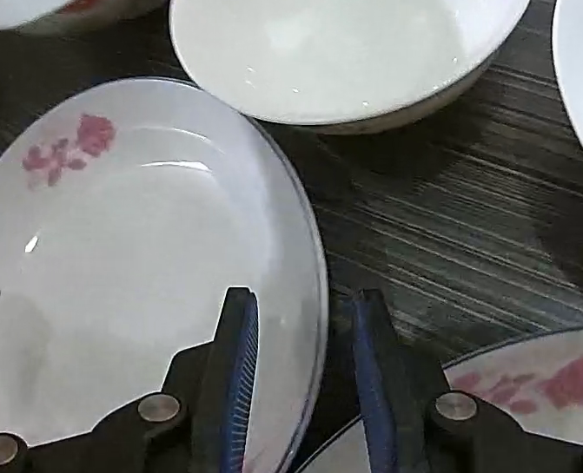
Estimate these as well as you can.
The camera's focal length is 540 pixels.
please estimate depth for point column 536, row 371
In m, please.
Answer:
0.113
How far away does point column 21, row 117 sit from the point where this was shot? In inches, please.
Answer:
10.1
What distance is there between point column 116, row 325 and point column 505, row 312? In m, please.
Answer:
0.130
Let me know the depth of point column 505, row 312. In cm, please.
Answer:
14.6
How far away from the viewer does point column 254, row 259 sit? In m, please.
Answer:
0.164
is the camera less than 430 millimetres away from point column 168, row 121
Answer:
yes
